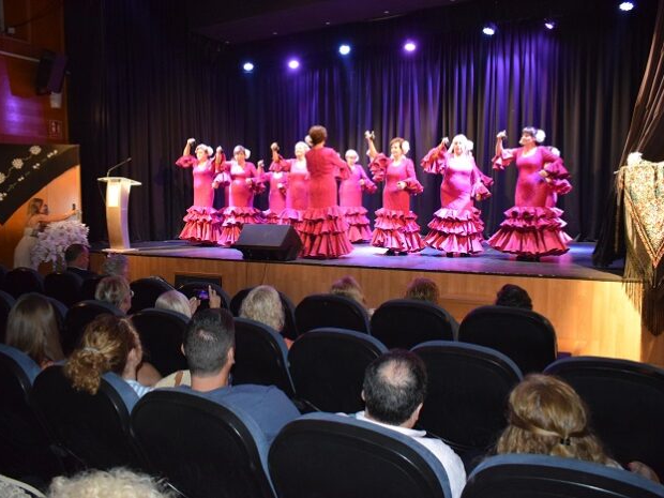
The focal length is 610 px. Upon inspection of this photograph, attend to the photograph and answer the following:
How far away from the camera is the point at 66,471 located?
2.24m

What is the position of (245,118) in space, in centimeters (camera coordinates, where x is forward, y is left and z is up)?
(1227, 174, 264)

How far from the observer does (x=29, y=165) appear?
8.02 m

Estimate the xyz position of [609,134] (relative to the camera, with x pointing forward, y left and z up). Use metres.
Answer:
(9.01, -4.06, 1.67)

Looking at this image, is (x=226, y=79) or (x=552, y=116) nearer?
(x=552, y=116)

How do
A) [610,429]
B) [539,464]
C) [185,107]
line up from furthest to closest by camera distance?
1. [185,107]
2. [610,429]
3. [539,464]

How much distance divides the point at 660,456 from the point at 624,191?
3.54 meters

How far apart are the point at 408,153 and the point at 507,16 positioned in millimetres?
2922

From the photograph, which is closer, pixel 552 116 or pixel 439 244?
pixel 439 244

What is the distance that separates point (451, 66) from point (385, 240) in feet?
13.0

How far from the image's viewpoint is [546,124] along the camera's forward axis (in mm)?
9467

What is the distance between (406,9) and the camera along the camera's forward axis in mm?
9077

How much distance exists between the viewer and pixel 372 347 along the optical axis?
2.39 meters

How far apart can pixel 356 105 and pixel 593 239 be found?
15.5 ft

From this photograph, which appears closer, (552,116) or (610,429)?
(610,429)

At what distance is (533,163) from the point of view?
6776 millimetres

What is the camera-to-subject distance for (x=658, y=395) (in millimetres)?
2007

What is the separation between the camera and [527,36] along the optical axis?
945 centimetres

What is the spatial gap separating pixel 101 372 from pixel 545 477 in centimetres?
142

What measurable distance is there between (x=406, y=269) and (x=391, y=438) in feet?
14.9

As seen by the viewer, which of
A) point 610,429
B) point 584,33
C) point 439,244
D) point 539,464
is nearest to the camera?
point 539,464

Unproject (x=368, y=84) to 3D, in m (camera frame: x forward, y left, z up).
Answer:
(10.98, -0.66, 2.97)

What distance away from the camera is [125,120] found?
9811mm
